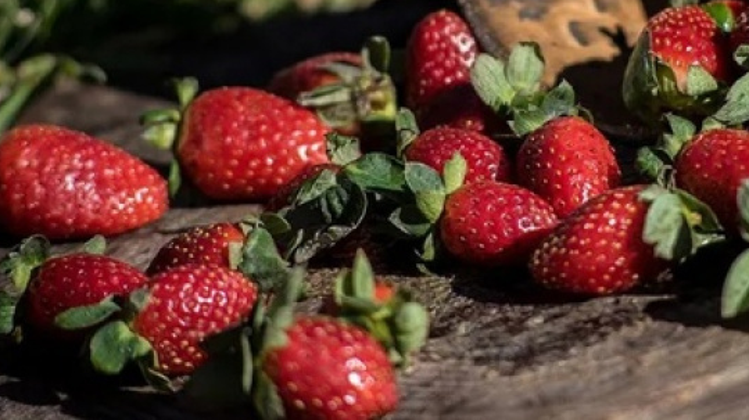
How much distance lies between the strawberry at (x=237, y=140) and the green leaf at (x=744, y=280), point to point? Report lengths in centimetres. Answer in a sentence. Taking depth into account, the strawberry at (x=237, y=140) and the green leaf at (x=744, y=280) are 15.7 centimetres apart.
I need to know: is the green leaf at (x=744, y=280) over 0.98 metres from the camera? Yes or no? No.
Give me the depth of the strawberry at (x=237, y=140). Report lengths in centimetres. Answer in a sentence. The strawberry at (x=237, y=140) lies at roughly 57.6 centimetres from the camera.
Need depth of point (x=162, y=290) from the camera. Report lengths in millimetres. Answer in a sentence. The range from the camera to point (x=162, y=290) is 481 millimetres.
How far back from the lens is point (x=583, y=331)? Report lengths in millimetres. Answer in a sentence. In this image, the depth of point (x=583, y=331) is roughly 484 millimetres.
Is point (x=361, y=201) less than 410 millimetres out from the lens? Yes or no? No.
